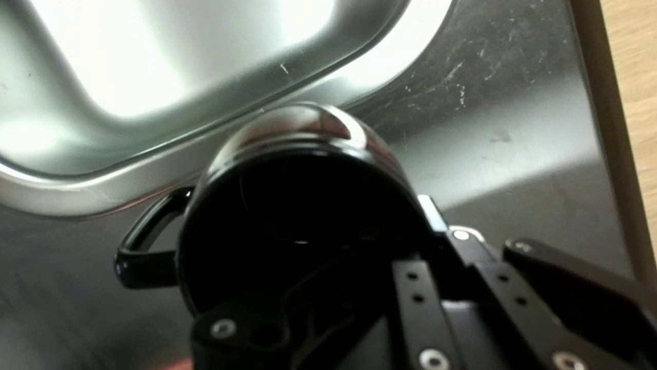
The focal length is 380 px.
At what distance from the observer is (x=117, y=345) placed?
31.5 cm

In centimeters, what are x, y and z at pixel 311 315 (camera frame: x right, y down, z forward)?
(-0.6, 3.7, 10.6)

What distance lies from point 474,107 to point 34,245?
1.147 ft

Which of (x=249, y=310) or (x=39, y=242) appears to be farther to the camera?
(x=39, y=242)

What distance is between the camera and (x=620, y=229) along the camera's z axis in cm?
29.2

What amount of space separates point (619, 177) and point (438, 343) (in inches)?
11.15

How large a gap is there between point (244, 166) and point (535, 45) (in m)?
0.232

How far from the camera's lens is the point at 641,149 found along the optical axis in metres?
0.267

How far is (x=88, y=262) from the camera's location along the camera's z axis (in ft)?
0.972

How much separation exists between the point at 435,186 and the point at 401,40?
10.5 centimetres

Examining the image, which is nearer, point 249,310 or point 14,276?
point 249,310

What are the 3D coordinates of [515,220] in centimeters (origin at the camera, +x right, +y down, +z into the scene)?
(14.0, 2.7, 28.6)

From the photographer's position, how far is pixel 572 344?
74 millimetres

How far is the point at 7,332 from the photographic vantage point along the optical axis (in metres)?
0.316

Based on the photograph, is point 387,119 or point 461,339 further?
point 387,119

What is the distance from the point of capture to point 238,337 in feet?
0.271

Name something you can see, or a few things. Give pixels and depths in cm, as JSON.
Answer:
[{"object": "stainless steel sink", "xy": [395, 57], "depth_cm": 23.8}]

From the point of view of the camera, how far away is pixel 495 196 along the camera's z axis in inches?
11.04
